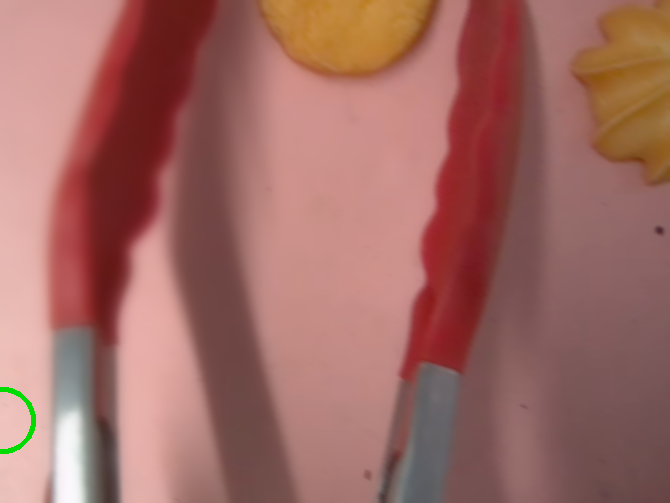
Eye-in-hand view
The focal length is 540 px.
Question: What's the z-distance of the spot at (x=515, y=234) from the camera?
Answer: around 143 mm

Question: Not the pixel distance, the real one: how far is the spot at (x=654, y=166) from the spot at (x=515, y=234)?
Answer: around 34 mm

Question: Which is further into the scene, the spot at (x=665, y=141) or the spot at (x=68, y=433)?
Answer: the spot at (x=665, y=141)

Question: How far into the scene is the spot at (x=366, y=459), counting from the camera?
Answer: around 132 mm

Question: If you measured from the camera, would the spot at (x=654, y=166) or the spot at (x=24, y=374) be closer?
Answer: the spot at (x=24, y=374)

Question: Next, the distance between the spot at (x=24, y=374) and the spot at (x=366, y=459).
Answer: around 86 mm

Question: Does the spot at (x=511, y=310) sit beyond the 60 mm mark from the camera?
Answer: yep

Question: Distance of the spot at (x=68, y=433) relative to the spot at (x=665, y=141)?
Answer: around 142 mm

